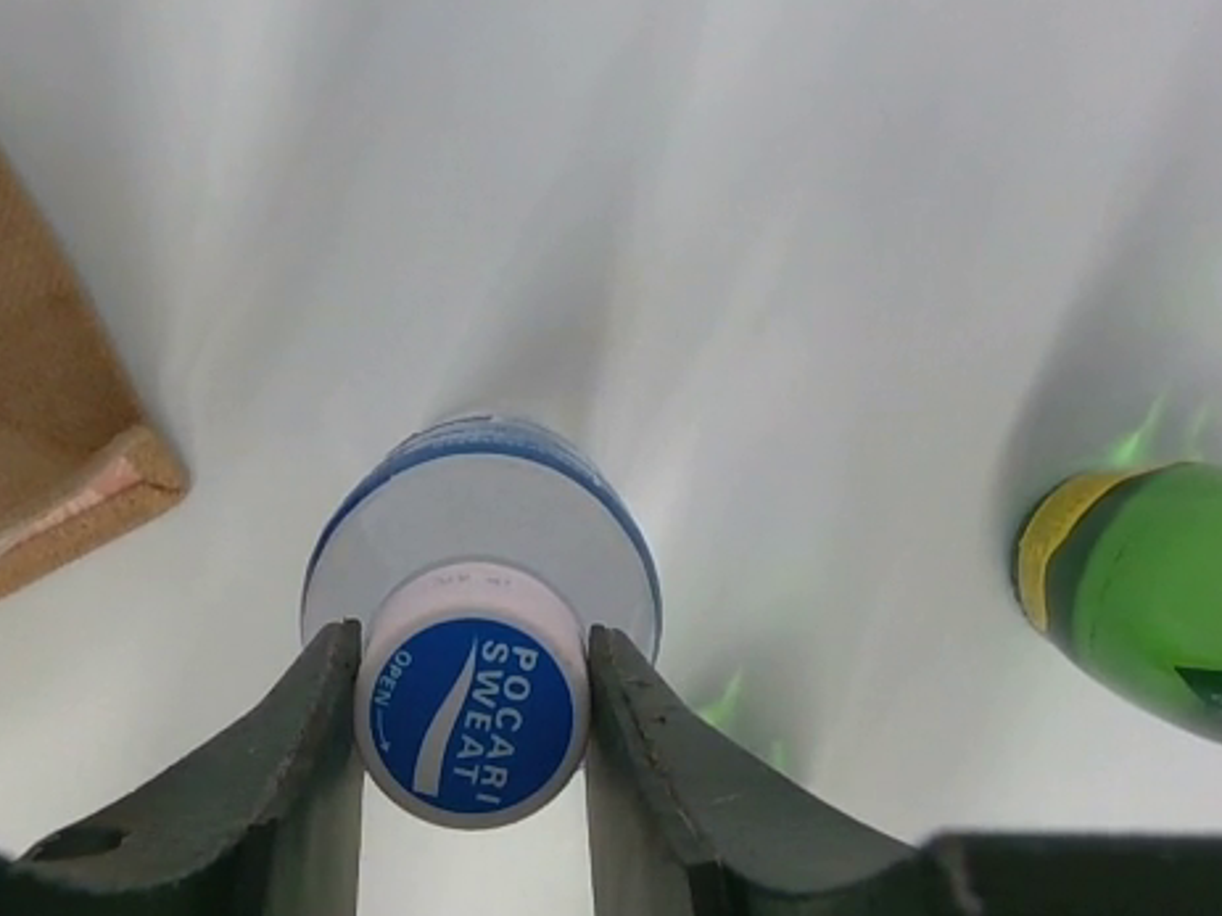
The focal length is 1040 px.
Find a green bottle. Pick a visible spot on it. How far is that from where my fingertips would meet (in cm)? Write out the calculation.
Where the fingertips would meet: at (478, 641), depth: about 14.9 cm
Green bottle: at (1170, 576), depth: about 24.4 cm
Ahead = object depth - fingertip depth = 24.4 - 14.9 = 9.5 cm
Right of the fingertips: about 16.4 cm
Down from the fingertips: about -0.4 cm
Straight-line distance = sqrt(ahead^2 + right^2 + down^2) = sqrt(9.5^2 + 16.4^2 + (-0.4)^2) = 19.0 cm
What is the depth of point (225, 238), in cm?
32.3
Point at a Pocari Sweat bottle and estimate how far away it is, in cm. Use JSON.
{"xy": [450, 510], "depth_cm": 15.2}
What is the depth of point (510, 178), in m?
0.32
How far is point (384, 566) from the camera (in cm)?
15.4
